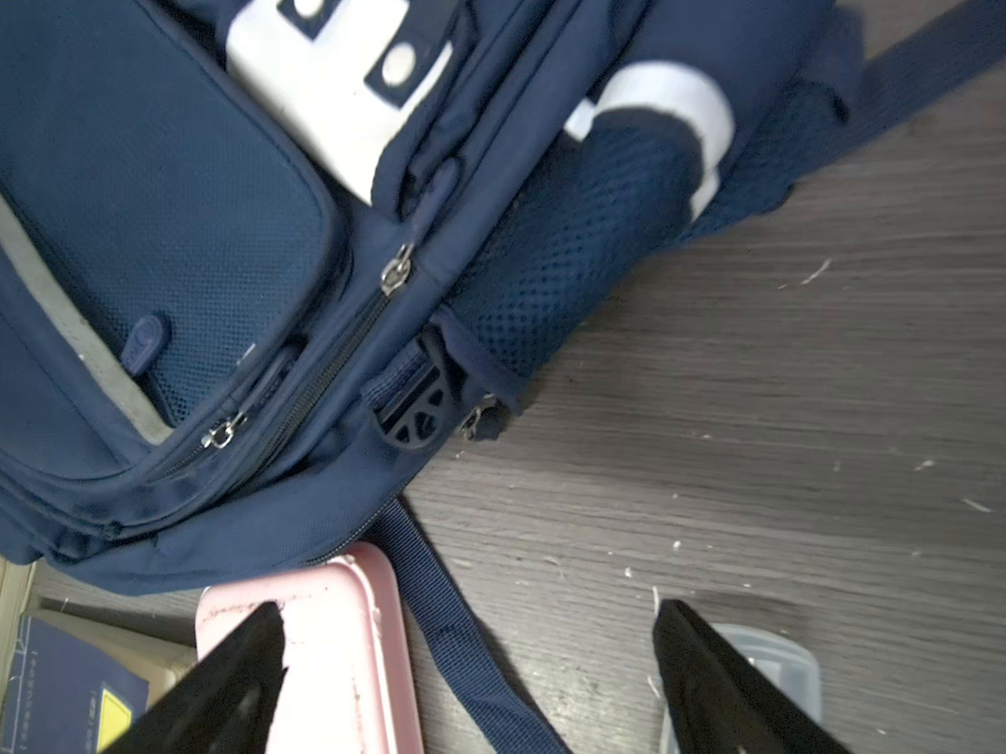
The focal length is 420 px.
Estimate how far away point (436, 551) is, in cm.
19.1
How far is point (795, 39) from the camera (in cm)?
12.0
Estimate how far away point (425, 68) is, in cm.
14.0
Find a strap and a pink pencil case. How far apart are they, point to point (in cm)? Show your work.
Strap: at (514, 726), depth ≈ 17.3 cm
Pink pencil case: at (346, 700), depth ≈ 16.3 cm
Difference across the image ≈ 6.8 cm
Depth difference = 17.3 − 16.3 = 1.0 cm
Straight-line distance = √(difference across the image² + depth difference²) = √(6.8² + 1.0²) = 6.9 cm
